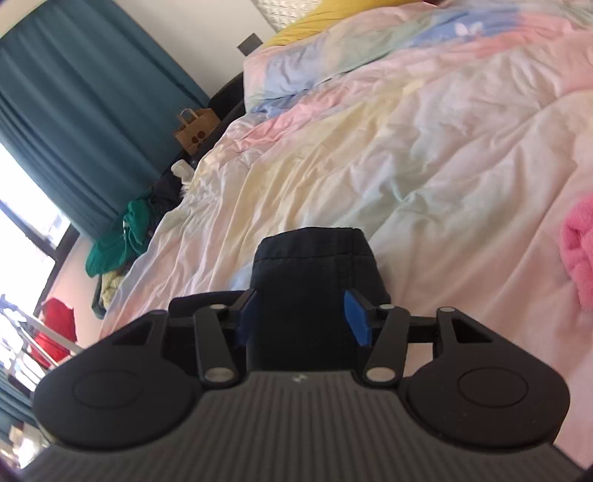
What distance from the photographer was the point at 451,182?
0.235 meters

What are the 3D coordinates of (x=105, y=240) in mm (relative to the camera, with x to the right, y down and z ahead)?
(-1122, 57, 1286)

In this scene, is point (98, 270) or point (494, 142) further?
point (98, 270)

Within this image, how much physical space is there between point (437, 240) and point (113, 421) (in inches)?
9.07

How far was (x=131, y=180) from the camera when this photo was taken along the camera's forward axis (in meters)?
1.486

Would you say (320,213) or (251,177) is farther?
(251,177)

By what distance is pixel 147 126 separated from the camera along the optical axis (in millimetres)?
1548

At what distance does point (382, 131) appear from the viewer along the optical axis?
351mm

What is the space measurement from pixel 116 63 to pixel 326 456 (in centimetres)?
217.3

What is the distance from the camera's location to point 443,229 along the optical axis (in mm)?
211

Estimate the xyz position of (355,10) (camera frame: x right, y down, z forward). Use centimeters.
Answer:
(16.7, -67.7, 63.9)

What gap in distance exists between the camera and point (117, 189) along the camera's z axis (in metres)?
1.423

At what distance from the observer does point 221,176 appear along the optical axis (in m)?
0.651

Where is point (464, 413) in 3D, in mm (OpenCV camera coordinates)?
(33, 37, 39)

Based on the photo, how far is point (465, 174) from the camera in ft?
0.749

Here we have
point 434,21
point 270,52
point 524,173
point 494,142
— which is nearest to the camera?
point 524,173

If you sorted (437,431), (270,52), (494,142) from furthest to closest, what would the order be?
1. (270,52)
2. (494,142)
3. (437,431)

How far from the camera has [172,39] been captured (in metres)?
1.428

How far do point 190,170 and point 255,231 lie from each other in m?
1.114

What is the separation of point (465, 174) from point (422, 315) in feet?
0.469

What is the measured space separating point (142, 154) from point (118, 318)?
1377 mm

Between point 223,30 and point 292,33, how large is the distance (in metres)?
0.777

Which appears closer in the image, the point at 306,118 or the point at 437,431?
the point at 437,431
